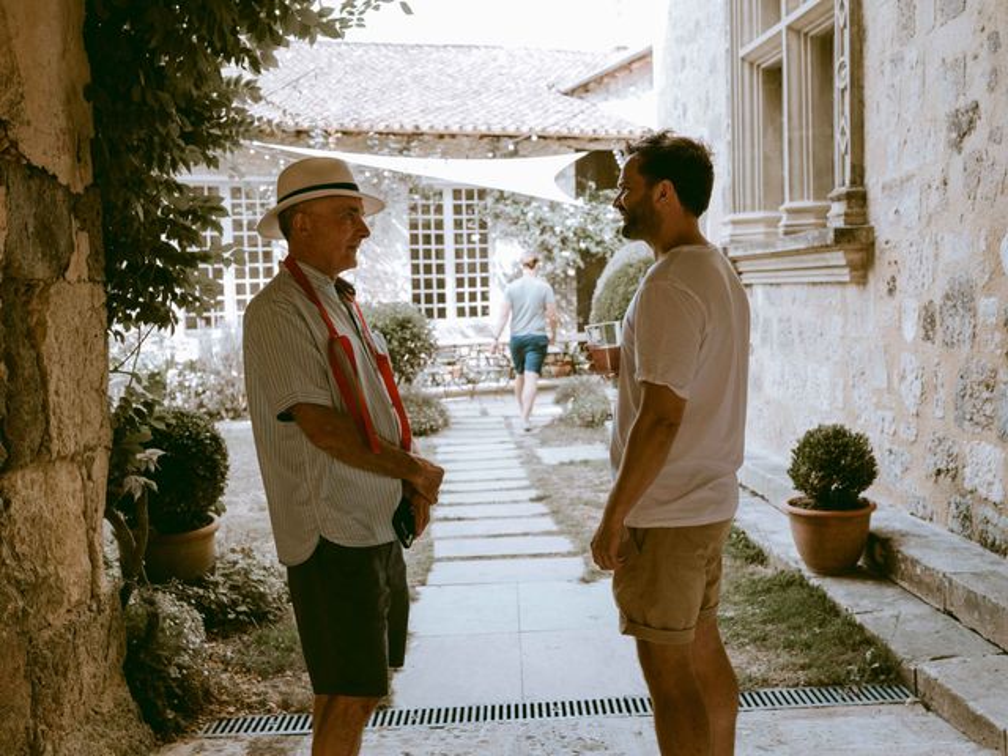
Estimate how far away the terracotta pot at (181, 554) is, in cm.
412.9
